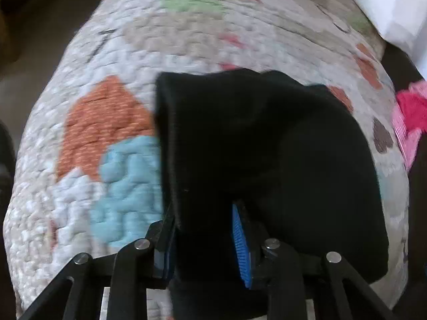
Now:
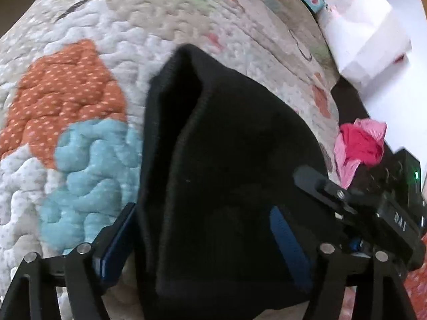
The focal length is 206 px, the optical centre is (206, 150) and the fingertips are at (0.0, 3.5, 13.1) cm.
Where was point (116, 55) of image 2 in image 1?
[139, 81]
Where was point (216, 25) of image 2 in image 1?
[233, 25]
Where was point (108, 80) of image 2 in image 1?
[135, 104]
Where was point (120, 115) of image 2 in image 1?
[149, 131]
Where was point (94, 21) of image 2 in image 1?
[115, 58]
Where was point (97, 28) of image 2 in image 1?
[118, 63]
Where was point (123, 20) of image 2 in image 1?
[140, 49]
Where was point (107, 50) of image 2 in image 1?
[130, 80]
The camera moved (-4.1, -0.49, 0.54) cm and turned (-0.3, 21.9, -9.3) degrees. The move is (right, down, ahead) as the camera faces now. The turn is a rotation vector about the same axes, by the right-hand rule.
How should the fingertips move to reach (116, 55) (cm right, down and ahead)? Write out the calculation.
Match in image 1: (139, 81)
Lens distortion: too large to triangulate
Depth by eye ≈ 13.1 cm
Right of the camera ≈ -6.7 cm
Down from the camera ≈ -7.1 cm
Offset = (right, down, depth) - fingertips = (-6.7, -7.1, 13.1) - (0.0, 3.5, 13.1) = (-6.7, -10.6, 0.0) cm
Between the fingers? no
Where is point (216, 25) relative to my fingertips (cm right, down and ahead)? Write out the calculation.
Match in image 1: (233, 25)
Lens distortion: too large to triangulate
Depth by eye ≈ 23.3 cm
Right of the camera ≈ 1.2 cm
Down from the camera ≈ -16.4 cm
Offset = (right, down, depth) - fingertips = (1.2, -16.4, 23.3) - (0.0, 3.5, 13.1) = (1.2, -19.9, 10.2) cm
Between the fingers? no
